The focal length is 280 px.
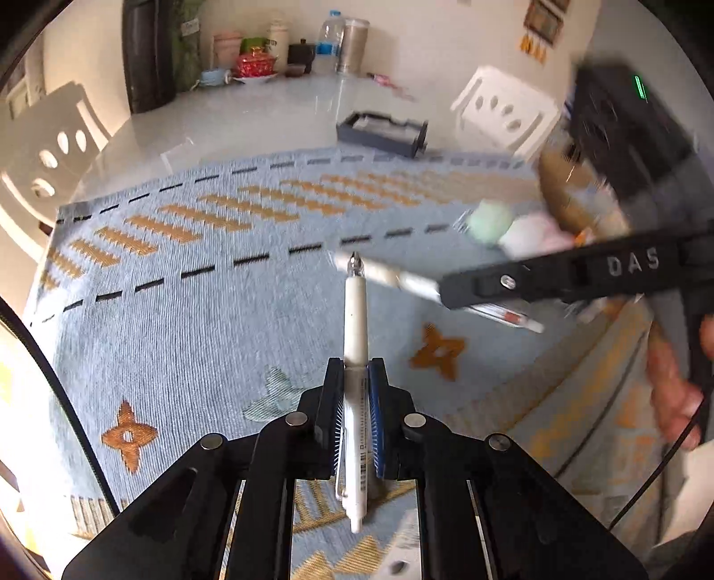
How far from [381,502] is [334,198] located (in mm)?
232

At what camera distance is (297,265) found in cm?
18.7

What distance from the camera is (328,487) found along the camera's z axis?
4.46 inches

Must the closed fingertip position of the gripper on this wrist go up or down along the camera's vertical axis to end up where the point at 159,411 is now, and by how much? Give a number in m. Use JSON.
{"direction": "down", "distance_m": 0.029}

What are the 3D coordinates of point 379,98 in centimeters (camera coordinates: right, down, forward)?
(5.7, -43.7, 48.4)

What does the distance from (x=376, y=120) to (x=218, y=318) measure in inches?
15.15

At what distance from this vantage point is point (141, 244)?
174 mm

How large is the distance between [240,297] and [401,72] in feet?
3.163

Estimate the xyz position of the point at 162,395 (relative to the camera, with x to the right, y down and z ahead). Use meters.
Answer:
(-0.109, 0.056, 0.121)

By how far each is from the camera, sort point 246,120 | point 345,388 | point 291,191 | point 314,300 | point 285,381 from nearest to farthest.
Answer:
point 345,388, point 285,381, point 314,300, point 291,191, point 246,120

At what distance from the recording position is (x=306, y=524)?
3.94 inches

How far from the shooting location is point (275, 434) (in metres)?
0.071

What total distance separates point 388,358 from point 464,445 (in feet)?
0.301

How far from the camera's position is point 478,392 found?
0.507 feet

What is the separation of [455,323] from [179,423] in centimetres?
18.4

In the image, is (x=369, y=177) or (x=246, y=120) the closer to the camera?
(x=369, y=177)

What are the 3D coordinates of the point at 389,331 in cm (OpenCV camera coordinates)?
(2.3, 2.1, 17.0)

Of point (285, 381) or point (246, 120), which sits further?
point (246, 120)

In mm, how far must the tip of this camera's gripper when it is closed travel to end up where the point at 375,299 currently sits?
63

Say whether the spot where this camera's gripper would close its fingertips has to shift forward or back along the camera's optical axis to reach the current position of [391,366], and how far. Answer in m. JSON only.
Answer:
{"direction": "forward", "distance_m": 0.027}

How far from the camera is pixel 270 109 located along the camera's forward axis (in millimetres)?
363

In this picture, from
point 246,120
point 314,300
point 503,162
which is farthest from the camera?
point 503,162

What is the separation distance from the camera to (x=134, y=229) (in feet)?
0.595

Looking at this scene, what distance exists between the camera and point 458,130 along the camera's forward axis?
443mm

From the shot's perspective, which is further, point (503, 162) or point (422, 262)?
point (503, 162)

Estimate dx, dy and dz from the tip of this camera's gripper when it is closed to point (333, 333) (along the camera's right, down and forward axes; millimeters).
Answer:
(-12, -14, 32)

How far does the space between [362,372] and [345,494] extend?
6.0cm
